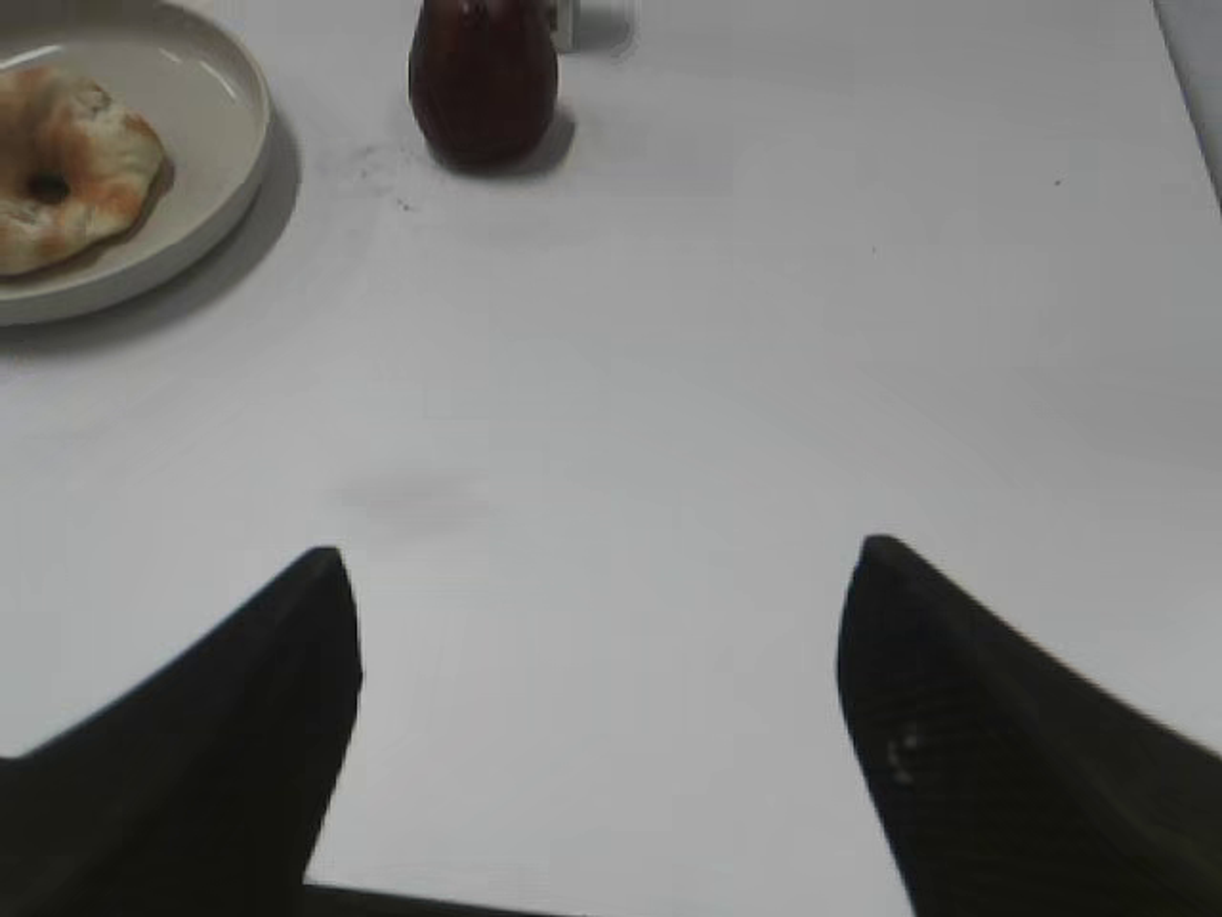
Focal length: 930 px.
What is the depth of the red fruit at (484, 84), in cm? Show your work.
Real size ≈ 7.2 cm
Endpoints: (409, 84), (556, 84)
Apparent size = 556 − 409 = 147 px
Depth = focal length × real size ÷ apparent size = 930 × 7.2 ÷ 147 = 45.6 cm
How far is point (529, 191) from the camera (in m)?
0.506
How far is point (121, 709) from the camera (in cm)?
8.3
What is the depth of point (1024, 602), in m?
0.369
